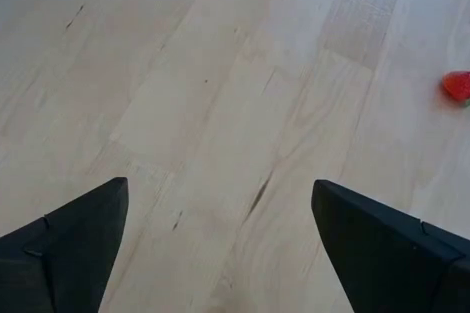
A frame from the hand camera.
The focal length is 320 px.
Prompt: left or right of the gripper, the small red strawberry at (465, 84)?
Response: Right

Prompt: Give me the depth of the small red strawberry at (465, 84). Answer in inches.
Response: About 8.8 in

